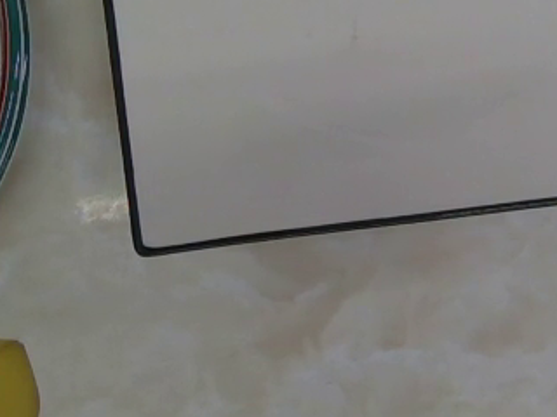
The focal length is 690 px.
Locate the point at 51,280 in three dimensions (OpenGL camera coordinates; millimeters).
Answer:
(-86, -27, -279)

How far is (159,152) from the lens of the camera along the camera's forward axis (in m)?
0.268

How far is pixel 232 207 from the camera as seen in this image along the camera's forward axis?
27.1cm

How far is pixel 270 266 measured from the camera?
0.903 feet

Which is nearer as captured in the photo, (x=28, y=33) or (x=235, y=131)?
(x=28, y=33)

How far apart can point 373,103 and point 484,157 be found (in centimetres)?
5.0

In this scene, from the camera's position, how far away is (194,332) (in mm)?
281

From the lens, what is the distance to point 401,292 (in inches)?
10.84

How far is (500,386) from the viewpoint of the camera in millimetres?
281

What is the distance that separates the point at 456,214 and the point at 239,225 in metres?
0.085

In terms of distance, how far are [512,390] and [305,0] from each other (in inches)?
7.03

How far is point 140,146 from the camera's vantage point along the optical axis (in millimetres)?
268

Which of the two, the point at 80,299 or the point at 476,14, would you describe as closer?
the point at 476,14

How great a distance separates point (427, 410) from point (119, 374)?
123mm

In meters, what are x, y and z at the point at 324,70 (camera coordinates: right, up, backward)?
(0.018, 0.053, -0.261)

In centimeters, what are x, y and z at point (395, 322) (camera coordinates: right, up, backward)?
(4.7, -4.5, -27.8)

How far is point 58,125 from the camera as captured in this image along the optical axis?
0.268 metres

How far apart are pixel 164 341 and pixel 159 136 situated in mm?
80

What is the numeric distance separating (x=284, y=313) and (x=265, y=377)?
0.027 m

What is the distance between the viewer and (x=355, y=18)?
257mm
